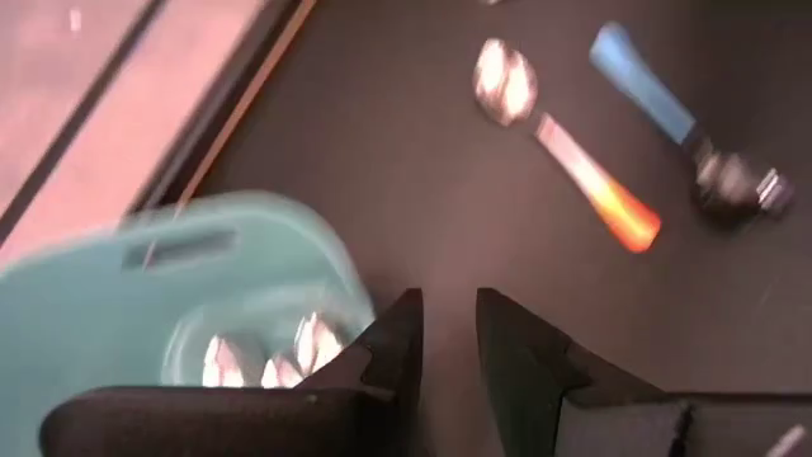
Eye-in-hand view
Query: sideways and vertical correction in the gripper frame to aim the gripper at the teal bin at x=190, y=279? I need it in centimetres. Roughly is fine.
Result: left: 14 cm, then down: 5 cm
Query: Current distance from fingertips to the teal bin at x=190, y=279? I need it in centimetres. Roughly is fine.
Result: 19 cm
